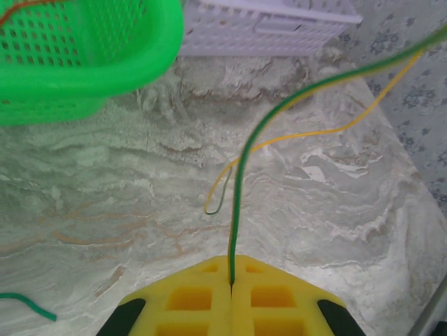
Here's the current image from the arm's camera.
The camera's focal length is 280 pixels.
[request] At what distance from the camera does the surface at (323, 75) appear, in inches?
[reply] 16.0 inches.
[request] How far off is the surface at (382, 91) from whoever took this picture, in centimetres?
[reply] 51.1 centimetres.
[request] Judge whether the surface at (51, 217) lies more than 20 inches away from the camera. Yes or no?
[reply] No.
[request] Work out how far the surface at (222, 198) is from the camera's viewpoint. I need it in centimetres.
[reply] 25.0 centimetres.
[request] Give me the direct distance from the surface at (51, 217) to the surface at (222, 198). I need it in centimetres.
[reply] 13.3 centimetres.
